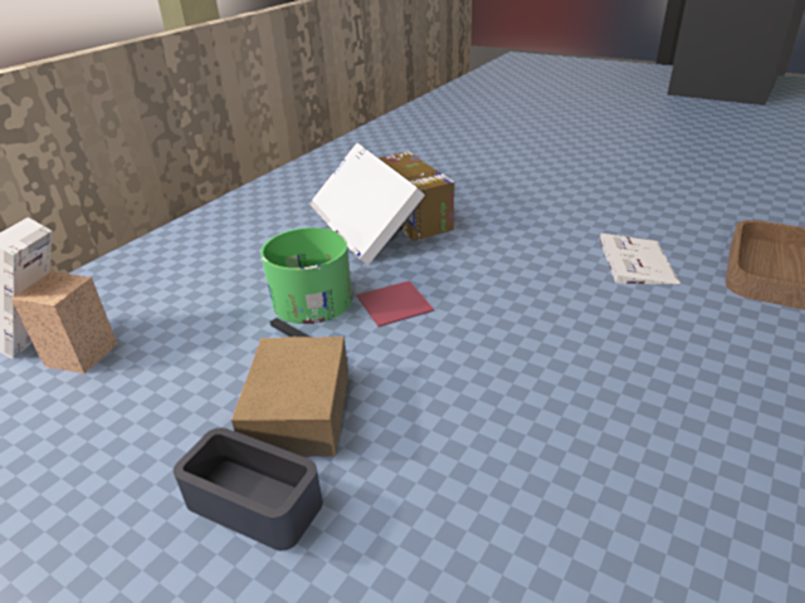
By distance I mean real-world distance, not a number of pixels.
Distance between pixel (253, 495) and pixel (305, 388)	9 centimeters
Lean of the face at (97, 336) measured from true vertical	0°
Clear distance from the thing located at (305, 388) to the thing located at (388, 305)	7 centimeters
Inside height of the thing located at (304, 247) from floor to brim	6 centimeters
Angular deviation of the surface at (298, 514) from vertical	0°
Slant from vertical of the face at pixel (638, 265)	81°
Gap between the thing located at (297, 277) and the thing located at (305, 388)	7 centimeters
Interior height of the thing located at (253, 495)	3 centimeters
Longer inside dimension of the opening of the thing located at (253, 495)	8 centimeters
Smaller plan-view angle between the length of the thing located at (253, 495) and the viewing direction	63°
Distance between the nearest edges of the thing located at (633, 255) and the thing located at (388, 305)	20 centimeters
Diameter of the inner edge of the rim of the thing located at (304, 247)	8 centimeters
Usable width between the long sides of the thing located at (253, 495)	4 centimeters
